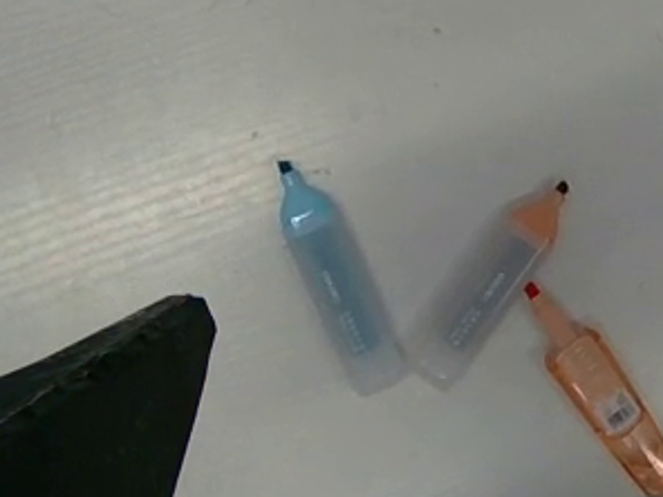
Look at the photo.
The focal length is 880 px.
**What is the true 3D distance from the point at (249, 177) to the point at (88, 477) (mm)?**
268

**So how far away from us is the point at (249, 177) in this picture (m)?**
0.375

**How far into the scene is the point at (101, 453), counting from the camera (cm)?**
11.7

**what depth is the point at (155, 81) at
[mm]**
372

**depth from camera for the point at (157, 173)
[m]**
0.375

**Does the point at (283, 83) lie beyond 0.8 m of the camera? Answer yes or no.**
No

